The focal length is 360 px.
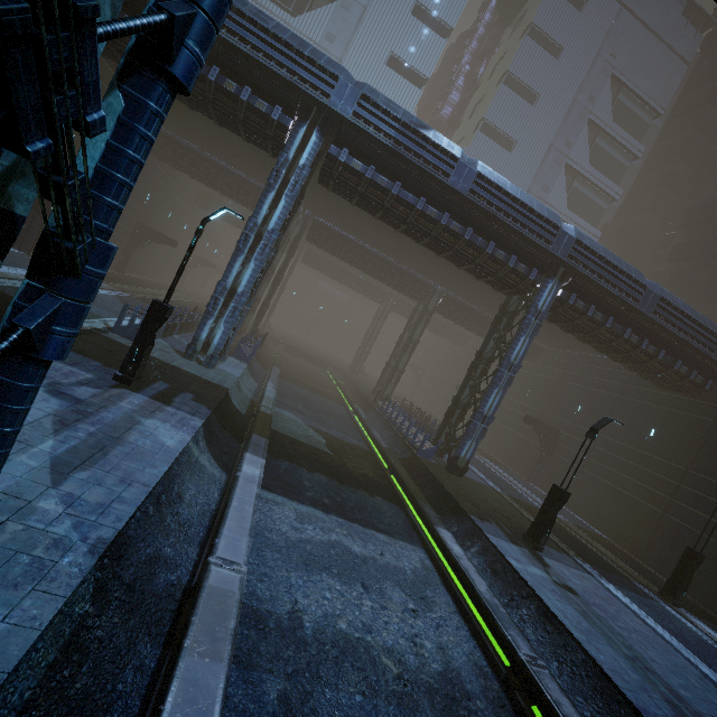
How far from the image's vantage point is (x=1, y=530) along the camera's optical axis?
4.30 metres

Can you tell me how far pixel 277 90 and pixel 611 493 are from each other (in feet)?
97.3

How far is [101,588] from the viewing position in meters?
4.62

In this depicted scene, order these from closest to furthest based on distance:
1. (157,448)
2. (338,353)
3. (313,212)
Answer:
(157,448)
(313,212)
(338,353)

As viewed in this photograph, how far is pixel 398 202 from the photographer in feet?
54.2

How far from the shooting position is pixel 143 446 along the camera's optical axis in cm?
749

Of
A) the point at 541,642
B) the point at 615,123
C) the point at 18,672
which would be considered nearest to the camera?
the point at 18,672

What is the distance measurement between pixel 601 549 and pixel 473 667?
15.3 metres

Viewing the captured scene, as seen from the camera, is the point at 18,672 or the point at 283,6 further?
the point at 283,6

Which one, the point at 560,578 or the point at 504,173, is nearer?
the point at 560,578

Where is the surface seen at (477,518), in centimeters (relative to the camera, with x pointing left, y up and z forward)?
(-456, -611, 1371)

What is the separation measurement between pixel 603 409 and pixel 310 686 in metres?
29.1

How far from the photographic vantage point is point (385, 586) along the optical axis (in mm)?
8773

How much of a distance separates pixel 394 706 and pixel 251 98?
19159 mm

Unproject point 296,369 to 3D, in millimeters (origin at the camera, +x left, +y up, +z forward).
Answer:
(6206, -1062, 35781)

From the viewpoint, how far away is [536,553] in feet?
42.5

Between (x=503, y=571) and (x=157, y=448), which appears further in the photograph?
(x=503, y=571)

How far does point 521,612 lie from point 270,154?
65.1 ft

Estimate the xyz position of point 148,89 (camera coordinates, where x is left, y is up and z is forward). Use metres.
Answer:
(1.99, 2.55, 3.39)

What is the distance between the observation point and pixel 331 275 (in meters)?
46.1

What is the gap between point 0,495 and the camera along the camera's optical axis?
4.75 metres

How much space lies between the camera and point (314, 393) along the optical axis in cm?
2797

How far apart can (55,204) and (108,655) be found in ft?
16.6
